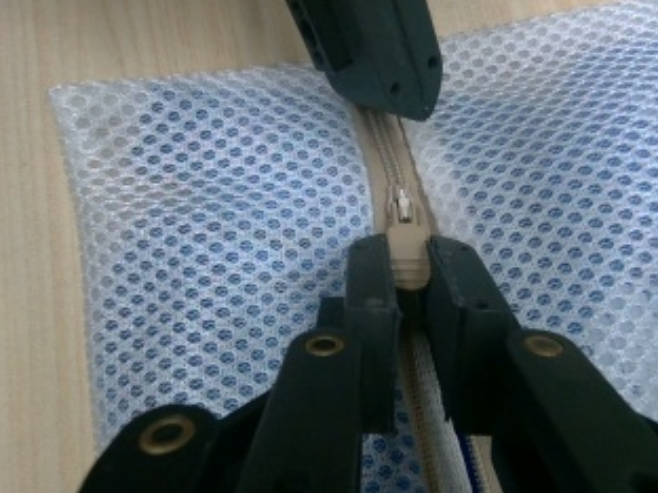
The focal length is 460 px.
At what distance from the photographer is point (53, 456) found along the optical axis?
0.12 metres

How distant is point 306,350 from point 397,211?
0.04 m

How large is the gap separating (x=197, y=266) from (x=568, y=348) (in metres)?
0.07

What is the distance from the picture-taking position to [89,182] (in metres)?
0.12

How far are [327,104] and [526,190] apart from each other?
5.6cm

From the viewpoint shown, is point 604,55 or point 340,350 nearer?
point 340,350

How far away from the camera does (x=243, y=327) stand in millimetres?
95

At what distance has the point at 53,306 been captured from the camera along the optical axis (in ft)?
0.41

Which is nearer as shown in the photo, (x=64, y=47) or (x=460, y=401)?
(x=460, y=401)

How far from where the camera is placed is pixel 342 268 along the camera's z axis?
0.319ft

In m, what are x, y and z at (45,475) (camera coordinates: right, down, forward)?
(-0.069, 0.056, 0.117)

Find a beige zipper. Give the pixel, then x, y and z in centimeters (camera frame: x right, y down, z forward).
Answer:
(386, 152), at (1.4, -2.2, 10.6)

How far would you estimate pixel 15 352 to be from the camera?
12.3cm

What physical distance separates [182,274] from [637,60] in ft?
0.44

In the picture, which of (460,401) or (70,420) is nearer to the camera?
(460,401)

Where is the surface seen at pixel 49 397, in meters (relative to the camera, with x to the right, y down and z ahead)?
(-0.070, 0.038, 0.121)

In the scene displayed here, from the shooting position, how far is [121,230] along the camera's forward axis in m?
0.12

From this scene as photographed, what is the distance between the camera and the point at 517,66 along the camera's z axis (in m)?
0.12
